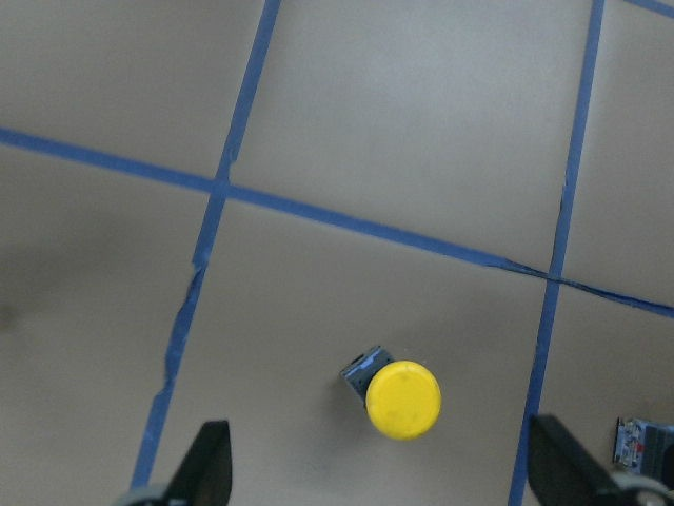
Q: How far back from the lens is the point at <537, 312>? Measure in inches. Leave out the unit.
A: 13.3
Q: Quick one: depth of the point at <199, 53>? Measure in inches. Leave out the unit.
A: 12.4
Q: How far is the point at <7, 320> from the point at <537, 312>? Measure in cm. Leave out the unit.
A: 33.3
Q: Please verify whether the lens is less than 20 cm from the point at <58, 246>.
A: no
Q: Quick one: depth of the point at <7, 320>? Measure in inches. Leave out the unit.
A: 11.1
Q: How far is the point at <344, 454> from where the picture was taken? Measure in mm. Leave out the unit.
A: 308
